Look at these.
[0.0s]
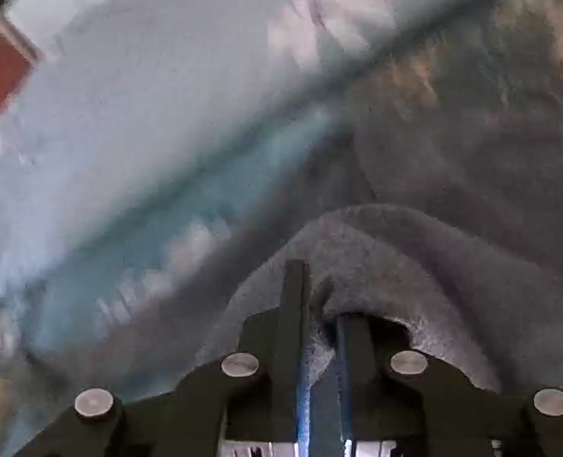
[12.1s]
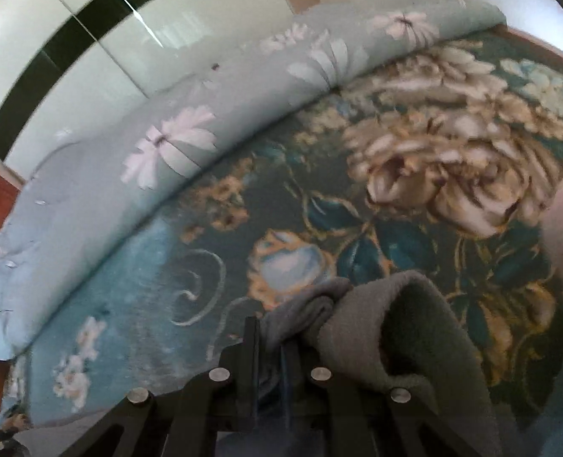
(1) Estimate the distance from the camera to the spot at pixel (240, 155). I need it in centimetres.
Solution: I'd estimate 33.9 cm.
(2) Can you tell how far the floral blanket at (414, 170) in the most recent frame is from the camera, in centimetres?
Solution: 20.1 cm, roughly.
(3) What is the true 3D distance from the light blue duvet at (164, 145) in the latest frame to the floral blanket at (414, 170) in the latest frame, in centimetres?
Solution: They're about 33.3 cm apart.
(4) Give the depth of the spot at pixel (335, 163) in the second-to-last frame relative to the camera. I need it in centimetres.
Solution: The depth is 40.3 cm.
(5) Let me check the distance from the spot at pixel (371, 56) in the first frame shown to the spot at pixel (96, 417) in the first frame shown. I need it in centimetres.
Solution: Estimated: 49.9 cm.
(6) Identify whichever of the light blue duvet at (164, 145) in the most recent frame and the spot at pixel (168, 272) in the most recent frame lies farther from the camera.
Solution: Probably the light blue duvet at (164, 145) in the most recent frame.
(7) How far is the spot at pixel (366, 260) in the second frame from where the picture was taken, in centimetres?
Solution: 17.6 cm.
